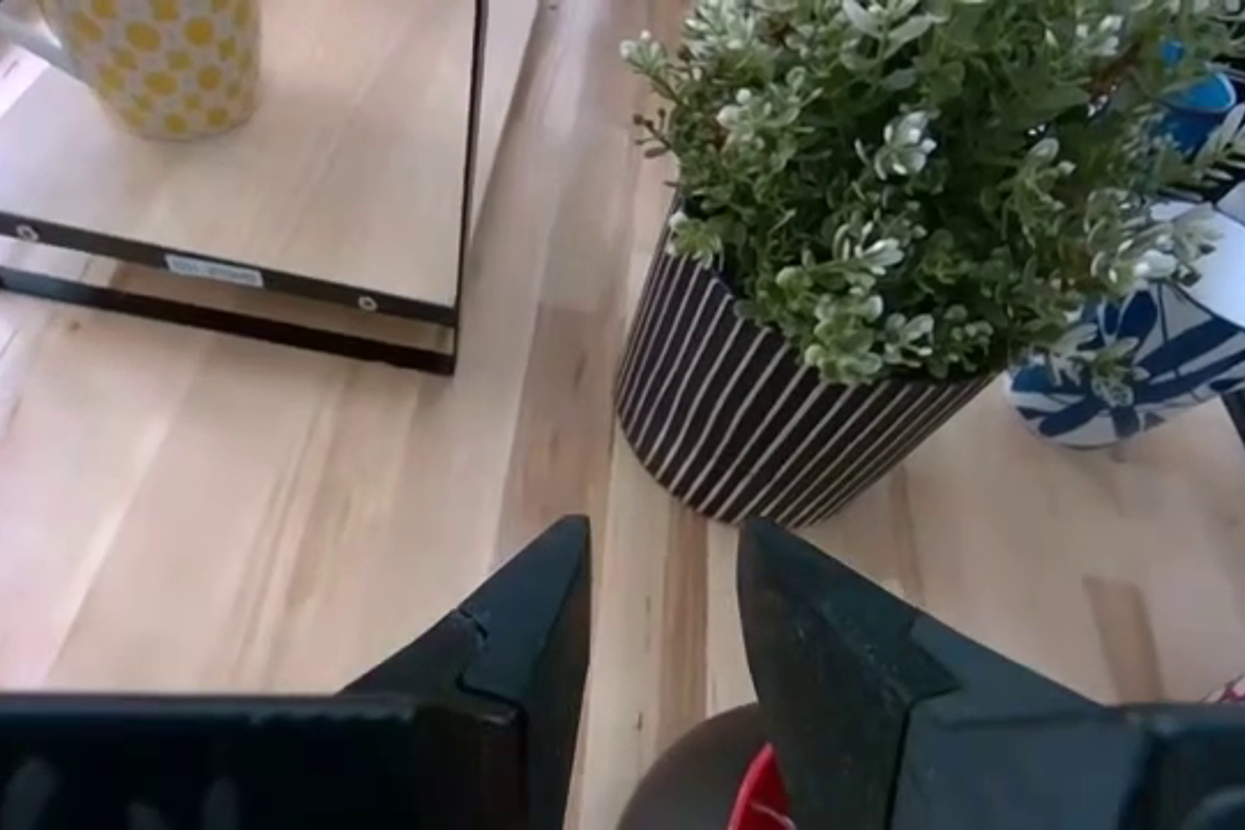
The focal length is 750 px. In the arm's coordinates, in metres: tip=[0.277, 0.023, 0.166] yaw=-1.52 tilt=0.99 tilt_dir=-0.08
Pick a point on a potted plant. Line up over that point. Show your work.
Potted plant: pixel (927, 153)
Going straight down, the gripper lands at: (540, 783)
Error right in the picture ≈ 0.074 m
Error up in the picture ≈ 0.118 m
Picture right, in the arm's axes = (cos(yaw), sin(yaw)) = (cos(-1.52), sin(-1.52)) = (0.051, -0.999)
Picture up, in the arm's axes = (-sin(yaw), cos(yaw)) = (0.999, 0.051)
Move = error right × picture right + error up × picture up = 0.074 × (0.051, -0.999) + 0.118 × (0.999, 0.051) = (0.122, -0.068) m
Goal = tip + move = (0.277, 0.023) + (0.122, -0.068) = (0.399, -0.045) m
Length of the move = √(0.122² + (-0.068)²) = 0.140 m
Lined up already (within 0.02 m)? 0.140 ≥ 0.02, so no
